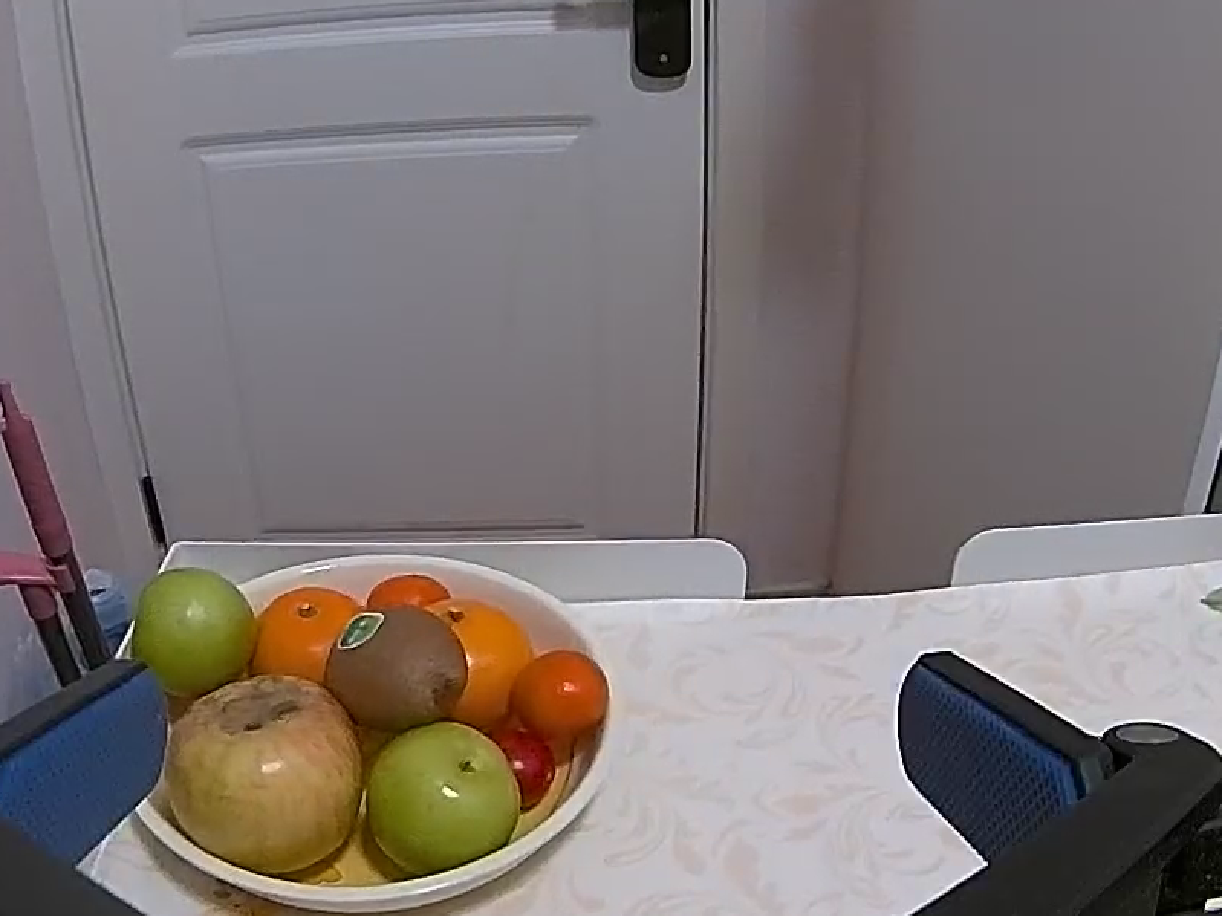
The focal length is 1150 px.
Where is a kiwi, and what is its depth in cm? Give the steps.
Position in the image: (398, 670)
Opposite edges: (326, 683), (465, 655)
Size in pixels = sqrt((465 - 326)^2 + (683 - 655)^2) = 142 px
Actual size: about 5.2 cm
Distance from the camera = focal length * actual size / size in pixels = 1150 * 5.2 / 142 = 42.1 cm
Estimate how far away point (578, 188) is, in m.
1.341
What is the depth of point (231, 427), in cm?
149.8
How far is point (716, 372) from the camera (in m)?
1.449
